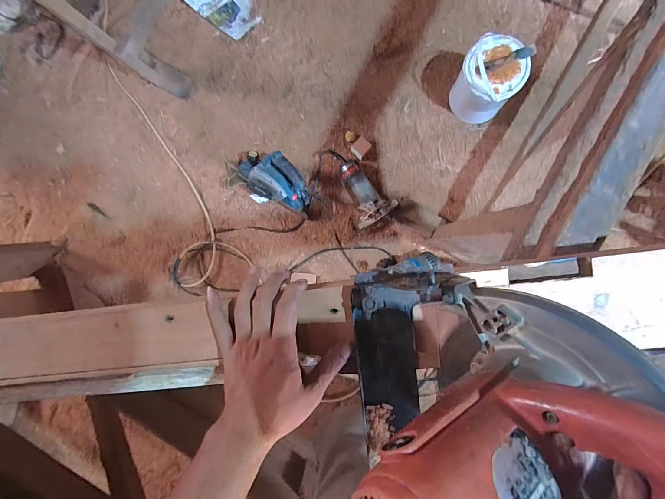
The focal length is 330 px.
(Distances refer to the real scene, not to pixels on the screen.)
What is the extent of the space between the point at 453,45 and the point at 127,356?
4.146ft

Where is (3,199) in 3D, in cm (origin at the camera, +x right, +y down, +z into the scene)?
(-122.2, -18.6, 122.0)

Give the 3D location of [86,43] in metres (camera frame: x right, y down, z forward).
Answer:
(-0.857, -0.720, 1.147)

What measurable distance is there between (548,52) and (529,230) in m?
0.993

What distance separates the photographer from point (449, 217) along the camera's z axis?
1.136 metres

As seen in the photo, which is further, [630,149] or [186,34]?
[186,34]

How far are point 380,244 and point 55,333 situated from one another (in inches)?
36.83

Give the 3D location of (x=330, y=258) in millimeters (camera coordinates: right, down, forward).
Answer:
(-6, 32, 1182)

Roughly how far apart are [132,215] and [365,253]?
0.866 meters

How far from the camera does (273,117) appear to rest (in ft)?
3.845

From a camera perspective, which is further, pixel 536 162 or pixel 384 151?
pixel 384 151

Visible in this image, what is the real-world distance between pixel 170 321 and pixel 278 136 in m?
0.930

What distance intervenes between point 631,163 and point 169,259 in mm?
1264

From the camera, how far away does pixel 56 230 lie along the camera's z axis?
1.214 metres

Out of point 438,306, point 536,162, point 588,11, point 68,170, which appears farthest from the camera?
point 68,170

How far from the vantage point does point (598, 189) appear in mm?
388

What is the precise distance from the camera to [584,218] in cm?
39.4

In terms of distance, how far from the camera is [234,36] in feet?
3.775

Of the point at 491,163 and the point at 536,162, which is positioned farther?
the point at 491,163

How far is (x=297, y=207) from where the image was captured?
113.7cm

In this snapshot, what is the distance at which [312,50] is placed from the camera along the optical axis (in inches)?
44.89

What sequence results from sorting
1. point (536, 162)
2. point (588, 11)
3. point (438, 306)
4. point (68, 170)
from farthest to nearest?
point (68, 170), point (588, 11), point (536, 162), point (438, 306)

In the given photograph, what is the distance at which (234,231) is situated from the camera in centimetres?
120.5
